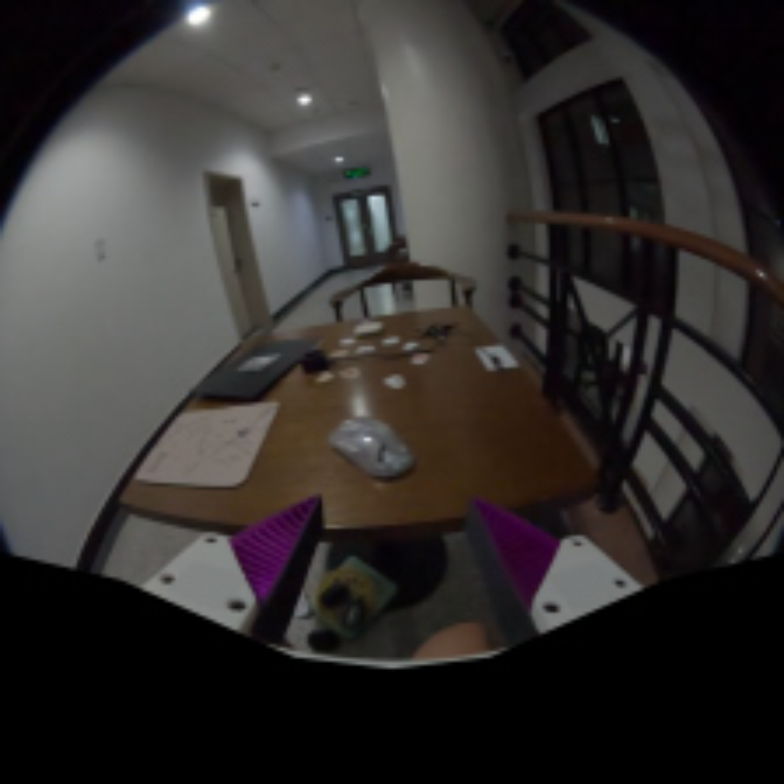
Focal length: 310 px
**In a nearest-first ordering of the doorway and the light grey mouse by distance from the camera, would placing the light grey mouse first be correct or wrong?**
correct

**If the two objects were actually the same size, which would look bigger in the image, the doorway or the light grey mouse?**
the light grey mouse

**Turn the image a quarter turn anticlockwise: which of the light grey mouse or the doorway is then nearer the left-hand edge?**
the doorway

